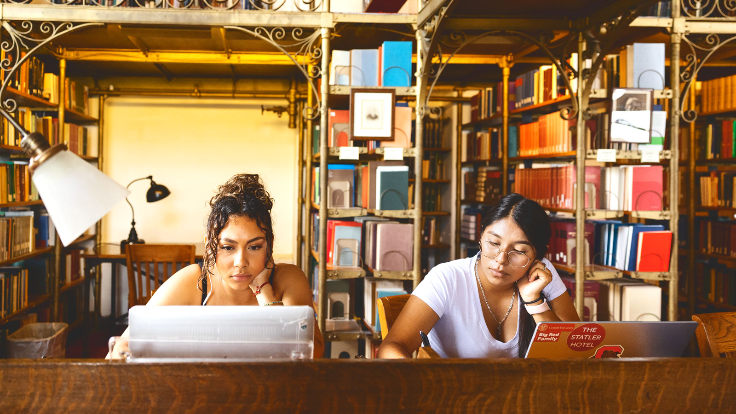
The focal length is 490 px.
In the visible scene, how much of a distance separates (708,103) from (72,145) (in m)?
5.50

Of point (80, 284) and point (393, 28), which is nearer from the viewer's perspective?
point (393, 28)

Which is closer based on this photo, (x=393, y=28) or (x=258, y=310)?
(x=258, y=310)

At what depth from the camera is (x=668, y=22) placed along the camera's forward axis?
279cm

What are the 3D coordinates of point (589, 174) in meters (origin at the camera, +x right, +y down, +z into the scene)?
(1.33, -0.20, 2.97)

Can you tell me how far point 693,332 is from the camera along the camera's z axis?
3.75 ft

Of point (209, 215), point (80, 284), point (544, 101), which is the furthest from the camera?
point (80, 284)

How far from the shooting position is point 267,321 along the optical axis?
91 cm

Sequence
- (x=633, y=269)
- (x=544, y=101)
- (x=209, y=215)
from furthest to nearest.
(x=544, y=101) → (x=633, y=269) → (x=209, y=215)

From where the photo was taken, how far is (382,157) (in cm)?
314

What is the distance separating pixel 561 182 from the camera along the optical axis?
3.24 m

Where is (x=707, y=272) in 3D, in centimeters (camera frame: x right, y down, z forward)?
(285, 55, 413)

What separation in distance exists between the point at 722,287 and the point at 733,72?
74.6 inches

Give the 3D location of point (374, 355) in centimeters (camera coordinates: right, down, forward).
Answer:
(4, 85, 282)

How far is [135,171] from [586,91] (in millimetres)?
4309

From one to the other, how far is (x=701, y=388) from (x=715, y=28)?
2.67m

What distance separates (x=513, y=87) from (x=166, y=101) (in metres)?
3.47

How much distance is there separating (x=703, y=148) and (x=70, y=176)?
4730mm

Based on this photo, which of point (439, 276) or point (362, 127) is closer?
point (439, 276)

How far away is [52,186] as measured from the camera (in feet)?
2.40

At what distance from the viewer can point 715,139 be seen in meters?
4.04

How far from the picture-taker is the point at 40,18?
2.78 metres

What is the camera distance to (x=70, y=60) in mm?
4539
